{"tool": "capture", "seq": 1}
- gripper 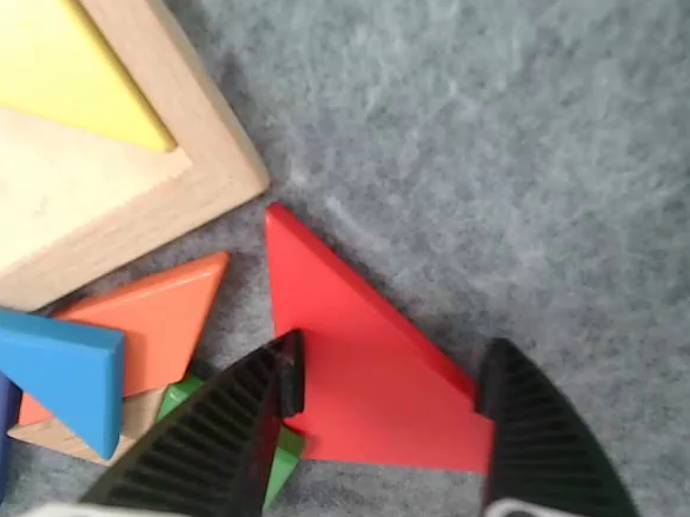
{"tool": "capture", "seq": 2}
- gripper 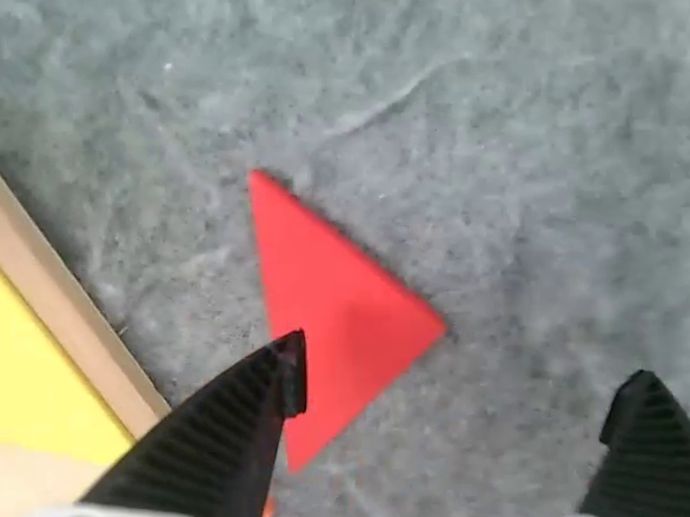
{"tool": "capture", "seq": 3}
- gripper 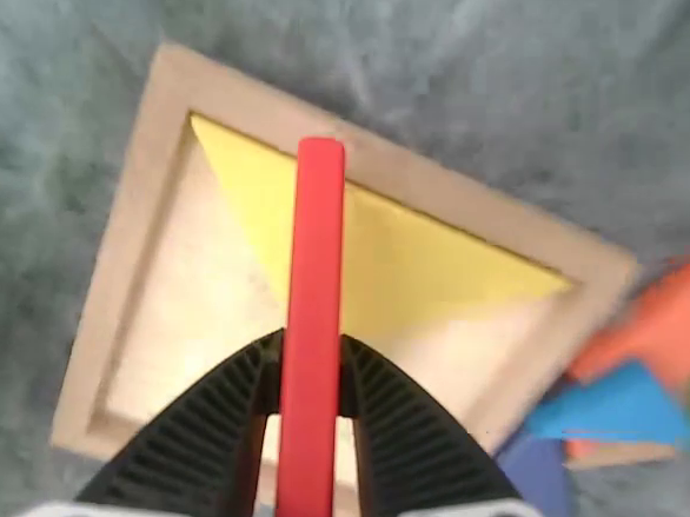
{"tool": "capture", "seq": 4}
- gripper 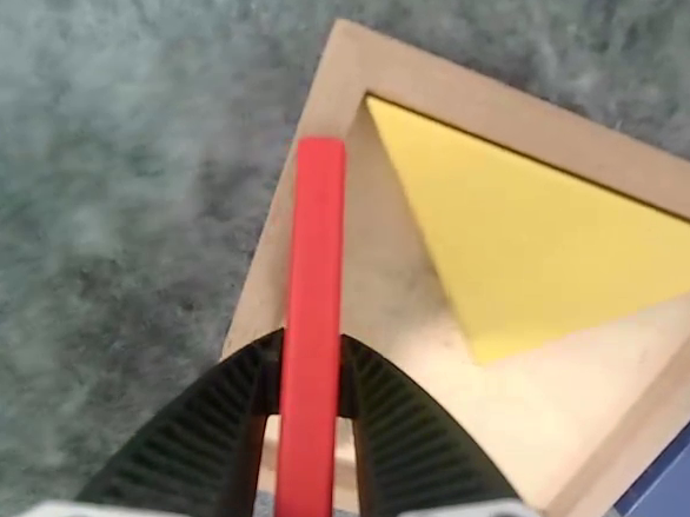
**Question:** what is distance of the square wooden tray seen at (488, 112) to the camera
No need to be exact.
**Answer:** 11 centimeters

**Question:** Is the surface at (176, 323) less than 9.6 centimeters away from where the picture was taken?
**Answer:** no

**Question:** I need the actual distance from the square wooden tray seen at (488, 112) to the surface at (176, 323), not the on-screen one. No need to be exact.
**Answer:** 10 centimeters

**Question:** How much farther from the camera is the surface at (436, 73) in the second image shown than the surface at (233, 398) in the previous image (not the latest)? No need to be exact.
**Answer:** 4 centimeters

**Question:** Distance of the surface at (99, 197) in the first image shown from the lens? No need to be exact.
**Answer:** 11 centimeters

